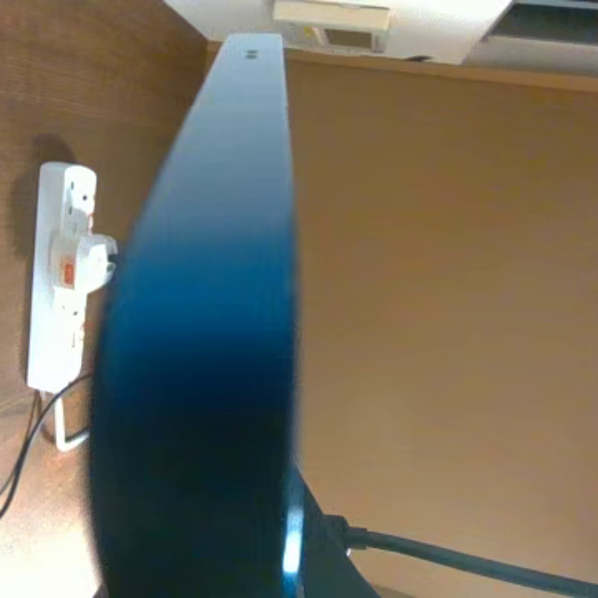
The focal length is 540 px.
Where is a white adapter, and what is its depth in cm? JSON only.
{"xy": [72, 251], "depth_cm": 44.4}
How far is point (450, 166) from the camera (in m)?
0.726
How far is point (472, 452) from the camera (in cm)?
79.0
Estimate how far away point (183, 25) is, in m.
0.697
